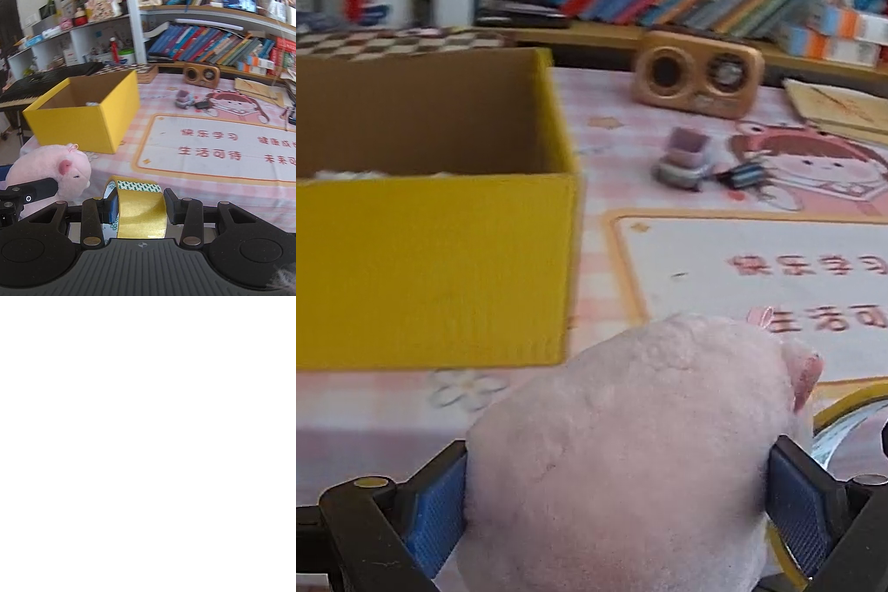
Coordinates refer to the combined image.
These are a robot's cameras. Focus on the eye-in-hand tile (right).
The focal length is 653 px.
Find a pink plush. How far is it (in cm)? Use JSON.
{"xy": [632, 476], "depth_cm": 12.1}
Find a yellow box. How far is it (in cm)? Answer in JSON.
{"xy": [354, 250], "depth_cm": 28.9}
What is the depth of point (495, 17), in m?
0.786
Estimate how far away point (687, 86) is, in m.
0.689
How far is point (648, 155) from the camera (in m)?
0.604
